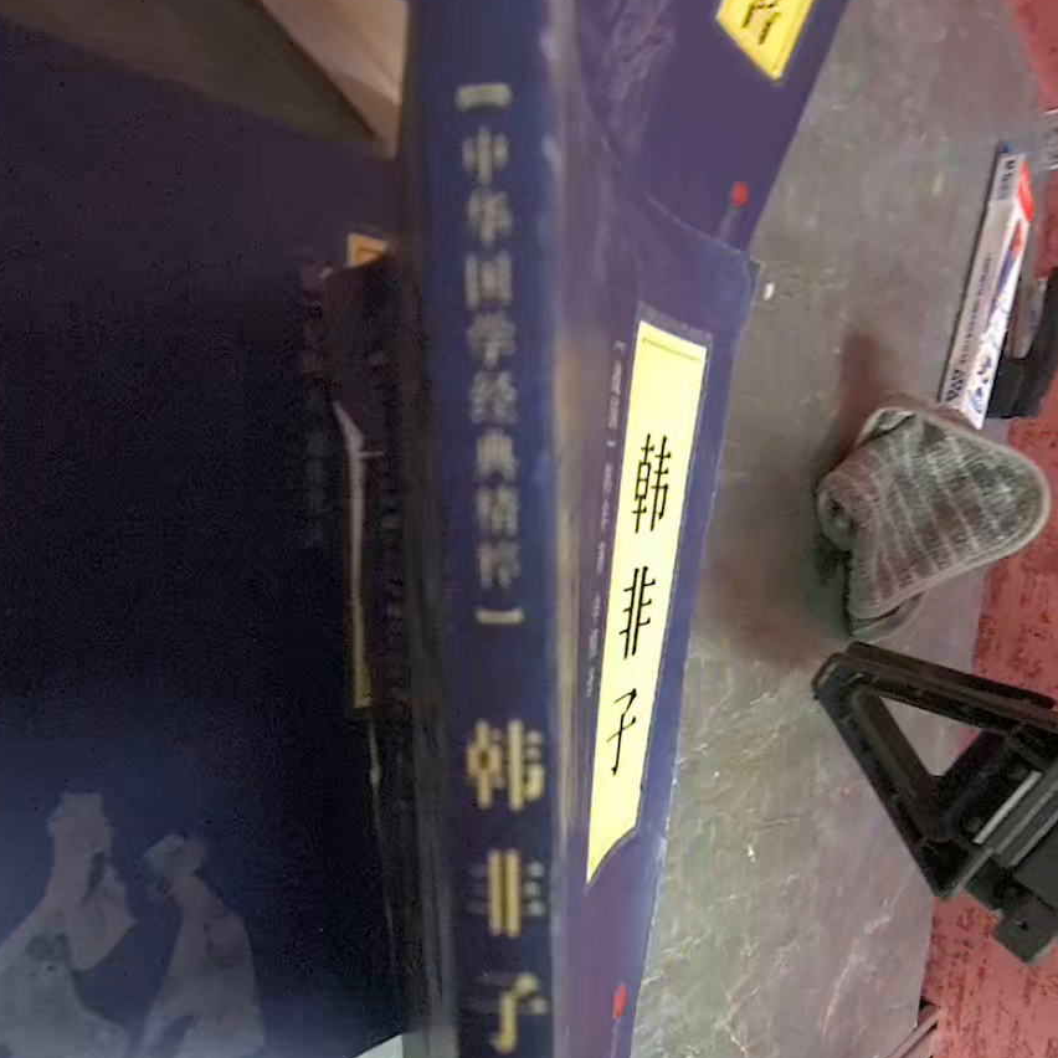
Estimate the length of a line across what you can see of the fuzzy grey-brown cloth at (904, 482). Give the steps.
Physical size ≈ 8.4 cm
Opposite edges: (871, 428), (961, 574)
Size in pixels = √((961 - 871)² + (574 - 428)²) = 172 px
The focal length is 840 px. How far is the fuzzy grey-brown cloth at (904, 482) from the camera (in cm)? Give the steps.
Distance from the camera = focal length × physical size / size in pixels = 840 × 8.4 / 172 = 41.0 cm
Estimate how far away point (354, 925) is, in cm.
18.6
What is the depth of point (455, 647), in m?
0.066
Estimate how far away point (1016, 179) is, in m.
0.569
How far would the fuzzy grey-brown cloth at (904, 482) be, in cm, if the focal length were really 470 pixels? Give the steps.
Distance from the camera = focal length × physical size / size in pixels = 470 × 8.4 / 172 = 23.0 cm
